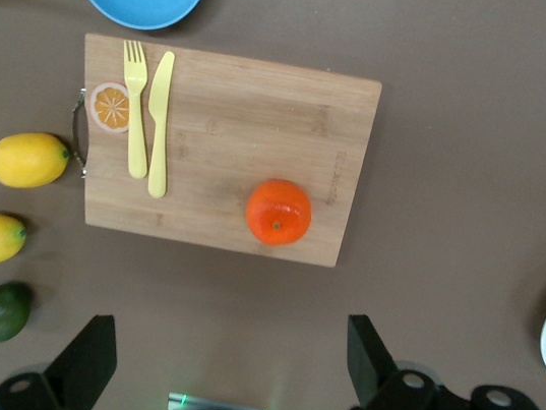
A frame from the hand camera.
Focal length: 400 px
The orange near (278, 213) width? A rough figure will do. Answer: 3 inches.
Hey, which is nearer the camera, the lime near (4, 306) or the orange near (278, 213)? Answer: The orange.
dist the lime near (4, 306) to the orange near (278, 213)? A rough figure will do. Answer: 16 inches.
